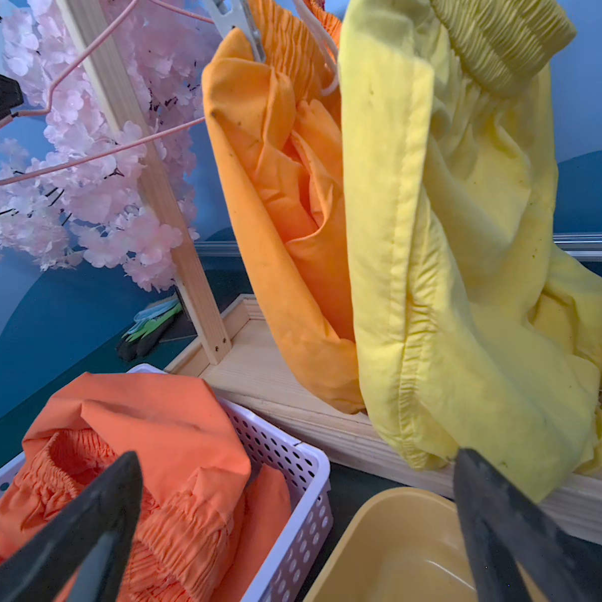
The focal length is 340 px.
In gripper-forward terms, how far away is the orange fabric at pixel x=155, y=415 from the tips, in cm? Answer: Something like 18.2 centimeters.
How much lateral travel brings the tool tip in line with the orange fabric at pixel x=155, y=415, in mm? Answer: It's 137 millimeters to the left.
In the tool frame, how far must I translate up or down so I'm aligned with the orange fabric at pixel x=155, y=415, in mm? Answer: Shift 171 millimeters down.
